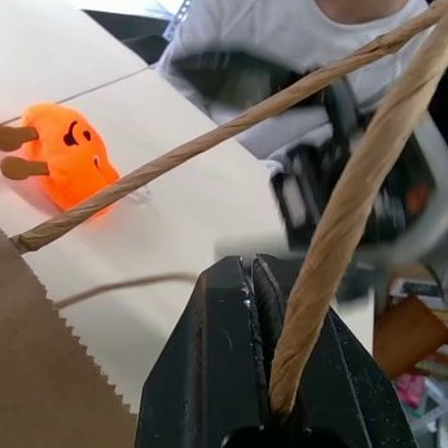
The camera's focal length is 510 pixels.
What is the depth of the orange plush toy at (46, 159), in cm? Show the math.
Physical span ≈ 7.0 cm
Edges: (14, 179), (95, 130)
Span in pixels = √((95 - 14)² + (179 - 130)²) = 95 px
Distance = focal length × physical span / span in pixels = 510 × 7.0 / 95 = 37.6 cm
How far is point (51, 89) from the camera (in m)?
0.49
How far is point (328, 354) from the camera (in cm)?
6.4
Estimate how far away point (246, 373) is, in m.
0.06
